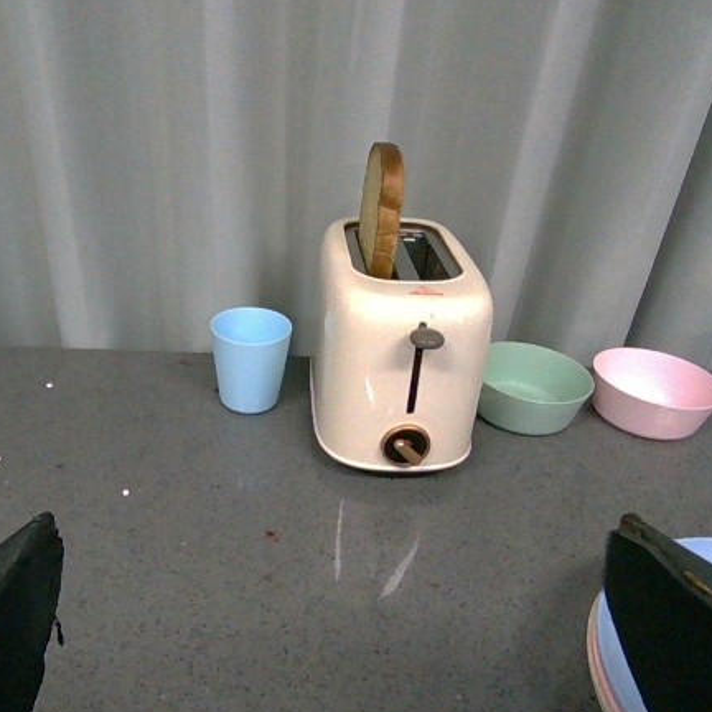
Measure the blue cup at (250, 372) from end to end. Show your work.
True size ~ 10.3 cm
Edge pixels: (250, 307), (250, 412)
Size in pixels = 412 - 307 = 105 px
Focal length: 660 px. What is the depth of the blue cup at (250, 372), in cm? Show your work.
Distance from the camera = focal length * true size / size in pixels = 660 * 10.3 / 105 = 64.7 cm
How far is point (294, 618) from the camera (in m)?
0.430
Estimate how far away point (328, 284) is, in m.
0.535
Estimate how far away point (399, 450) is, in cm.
52.7
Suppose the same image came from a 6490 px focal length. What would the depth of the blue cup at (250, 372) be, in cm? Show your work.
Distance from the camera = focal length * true size / size in pixels = 6490 * 10.3 / 105 = 636.6 cm
